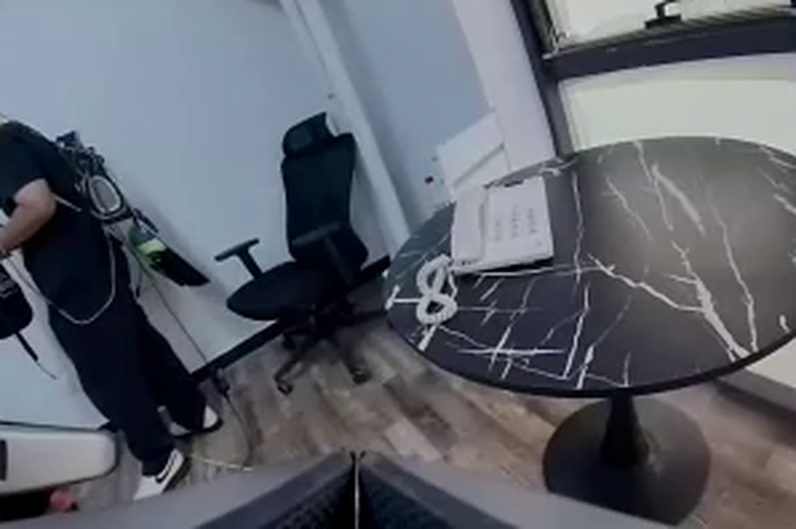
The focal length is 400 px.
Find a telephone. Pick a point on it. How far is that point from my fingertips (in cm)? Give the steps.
Where the fingertips would meet: at (339, 457), depth ≈ 10.7 cm
Telephone: at (500, 228), depth ≈ 65.7 cm
Forward = object depth - fingertip depth = 65.7 - 10.7 = 55.0 cm
Right of the fingertips ≈ 23.6 cm
Down from the fingertips ≈ -11.9 cm
Distance = √(forward² + right² + down²) = √(55.0² + 23.6² + (-11.9)²) = 61.0 cm
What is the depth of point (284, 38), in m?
1.95
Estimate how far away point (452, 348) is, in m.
0.52
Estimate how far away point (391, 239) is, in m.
2.00
